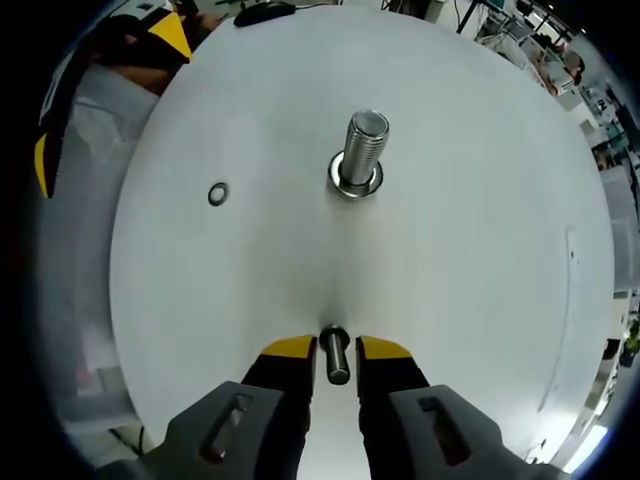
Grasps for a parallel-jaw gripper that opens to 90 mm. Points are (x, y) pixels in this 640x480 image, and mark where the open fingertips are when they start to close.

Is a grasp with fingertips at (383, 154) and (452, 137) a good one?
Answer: No

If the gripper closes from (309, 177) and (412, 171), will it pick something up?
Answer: Yes

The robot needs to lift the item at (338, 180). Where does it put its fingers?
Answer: [[304, 148], [411, 183]]

